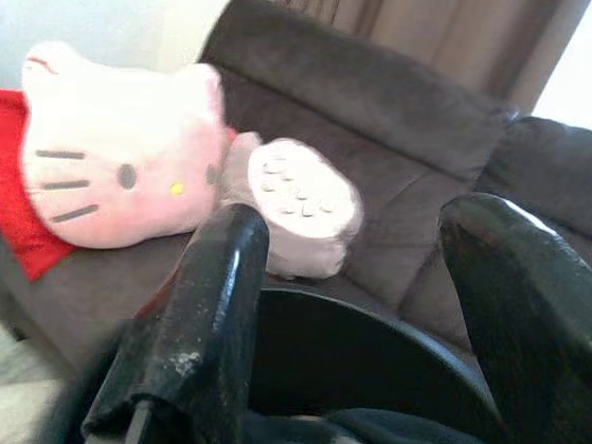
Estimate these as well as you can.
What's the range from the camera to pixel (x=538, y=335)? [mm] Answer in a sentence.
Along the camera's viewing axis, pixel (x=538, y=335) is 65 millimeters out.
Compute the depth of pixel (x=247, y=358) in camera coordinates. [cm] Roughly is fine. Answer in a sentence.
Pixel (x=247, y=358) lies at roughly 7 centimeters from the camera.
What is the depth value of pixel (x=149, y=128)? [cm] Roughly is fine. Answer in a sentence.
Pixel (x=149, y=128) lies at roughly 75 centimeters from the camera.
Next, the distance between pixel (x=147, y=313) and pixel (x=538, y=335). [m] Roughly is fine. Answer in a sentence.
The real-world distance between pixel (x=147, y=313) and pixel (x=538, y=335) is approximately 0.06 meters.
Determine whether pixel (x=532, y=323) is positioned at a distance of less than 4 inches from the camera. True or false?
true
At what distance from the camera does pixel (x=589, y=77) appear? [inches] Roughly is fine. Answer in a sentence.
In camera coordinates, pixel (x=589, y=77) has a depth of 36 inches.
